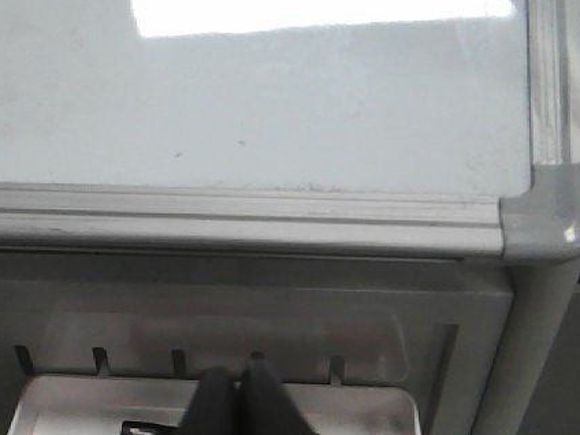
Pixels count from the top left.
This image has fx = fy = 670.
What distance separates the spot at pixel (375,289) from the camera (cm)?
Estimated at 28.7 cm.
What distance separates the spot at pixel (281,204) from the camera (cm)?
Estimated at 22.0 cm.
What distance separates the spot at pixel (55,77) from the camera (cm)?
Estimated at 22.8 cm.
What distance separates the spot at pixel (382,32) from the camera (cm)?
Estimated at 23.4 cm.
